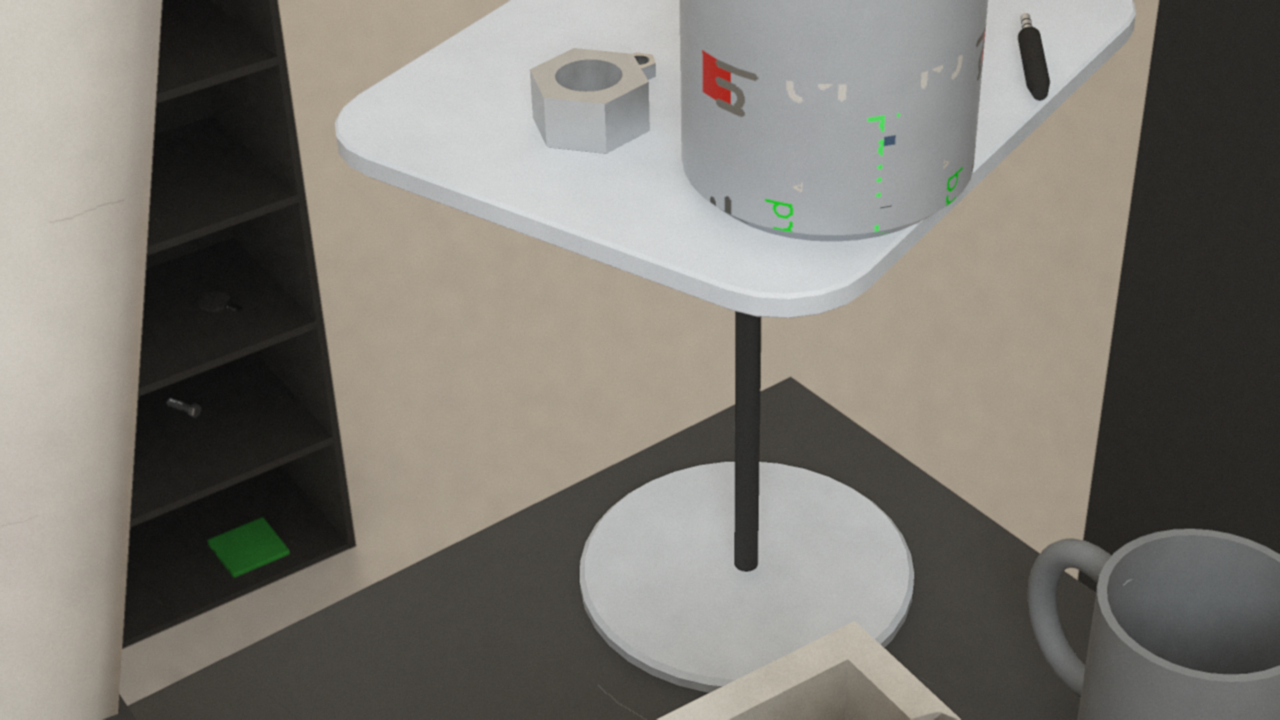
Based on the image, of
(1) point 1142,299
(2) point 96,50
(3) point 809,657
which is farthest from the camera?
(1) point 1142,299

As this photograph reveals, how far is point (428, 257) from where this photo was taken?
248.1cm

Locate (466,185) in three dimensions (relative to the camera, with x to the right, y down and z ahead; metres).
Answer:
(-0.050, -0.051, 0.584)

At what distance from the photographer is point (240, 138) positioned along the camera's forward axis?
1.874m

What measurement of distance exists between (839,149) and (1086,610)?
296mm

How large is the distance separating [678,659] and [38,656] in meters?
0.276

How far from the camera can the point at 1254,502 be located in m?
1.015

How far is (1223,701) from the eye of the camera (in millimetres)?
605

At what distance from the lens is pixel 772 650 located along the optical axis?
73.4cm

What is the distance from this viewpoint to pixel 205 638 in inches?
76.67

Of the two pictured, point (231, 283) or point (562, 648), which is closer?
point (562, 648)

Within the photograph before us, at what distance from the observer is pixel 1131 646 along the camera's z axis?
2.012 feet

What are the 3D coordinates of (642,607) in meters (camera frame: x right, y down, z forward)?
(0.001, 0.093, 0.753)

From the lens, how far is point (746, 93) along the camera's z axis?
20.88 inches

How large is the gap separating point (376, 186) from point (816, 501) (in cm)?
188.8

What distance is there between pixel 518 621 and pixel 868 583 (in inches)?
5.25

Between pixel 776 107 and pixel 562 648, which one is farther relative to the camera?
pixel 562 648

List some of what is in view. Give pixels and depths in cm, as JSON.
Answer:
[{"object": "plug", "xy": [1033, 59], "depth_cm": 62.2}]
